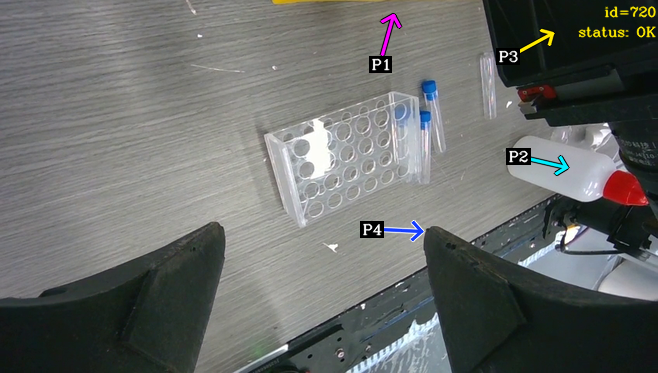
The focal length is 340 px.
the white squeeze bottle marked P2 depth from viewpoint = 16 inches
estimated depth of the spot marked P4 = 17 inches
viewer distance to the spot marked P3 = 6 inches
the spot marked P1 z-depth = 11 inches
